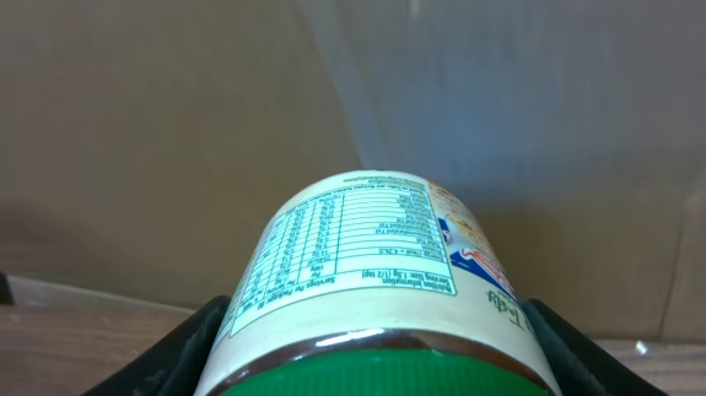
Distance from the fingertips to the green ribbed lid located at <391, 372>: 38 millimeters.
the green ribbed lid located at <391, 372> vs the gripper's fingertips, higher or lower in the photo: Lower.
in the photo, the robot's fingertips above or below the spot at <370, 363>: Above.
